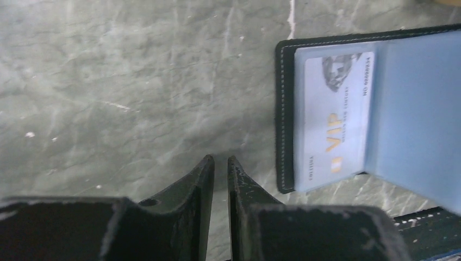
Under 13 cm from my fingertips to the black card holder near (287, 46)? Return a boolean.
True
